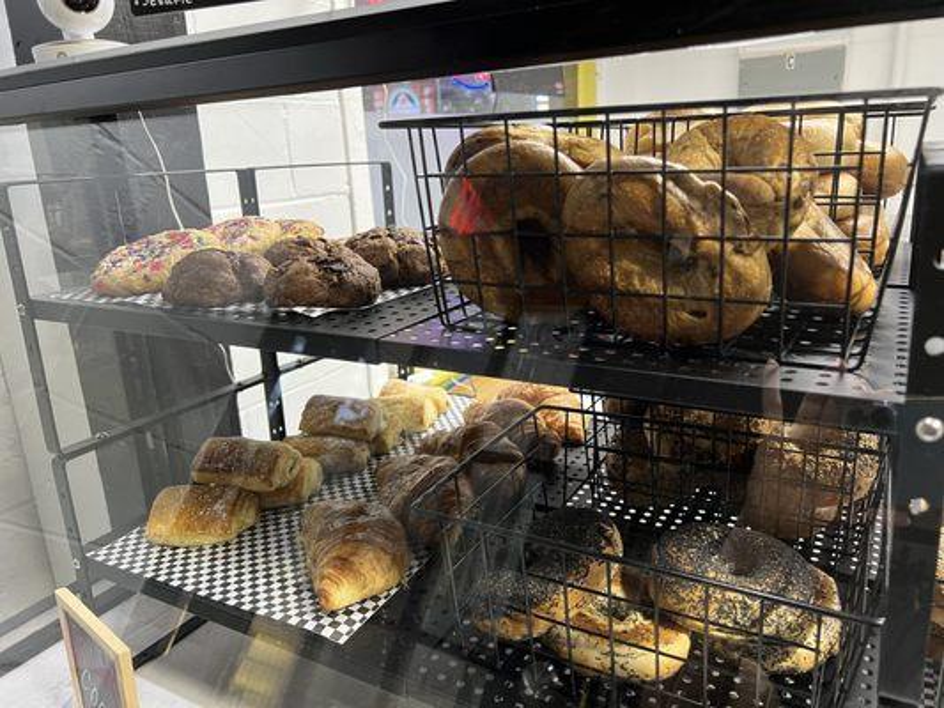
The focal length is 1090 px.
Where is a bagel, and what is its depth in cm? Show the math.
Pixel: (650, 252)
Opposite edges: (571, 190), (757, 317)
Apparent span = sqrt((757 - 571)^2 + (317 - 190)^2) = 225 px
Physical span ≈ 11.7 cm
Depth = focal length * physical span / apparent span = 1090 * 11.7 / 225 = 56.7 cm
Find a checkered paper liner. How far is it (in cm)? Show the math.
Pixel: (266, 560)
Opposite edges: (89, 556), (461, 422)
Apparent span = sqrt((461 - 89)^2 + (556 - 422)^2) = 395 px
Physical span ≈ 29.5 cm
Depth = focal length * physical span / apparent span = 1090 * 29.5 / 395 = 81.4 cm
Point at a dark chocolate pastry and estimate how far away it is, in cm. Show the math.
Pixel: (323, 280)
Opposite edges: (264, 287), (379, 277)
Apparent span = sqrt((379 - 264)^2 + (287 - 277)^2) = 115 px
Physical span ≈ 7.9 cm
Depth = focal length * physical span / apparent span = 1090 * 7.9 / 115 = 74.9 cm
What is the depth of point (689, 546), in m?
0.652
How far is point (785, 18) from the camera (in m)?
0.471
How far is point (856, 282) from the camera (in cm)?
56.1
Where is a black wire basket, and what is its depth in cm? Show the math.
Pixel: (675, 222)
Opposite edges: (425, 222), (904, 222)
Apparent span = 904 - 425 = 479 px
Physical span ≈ 25.0 cm
Depth = focal length * physical span / apparent span = 1090 * 25.0 / 479 = 56.9 cm
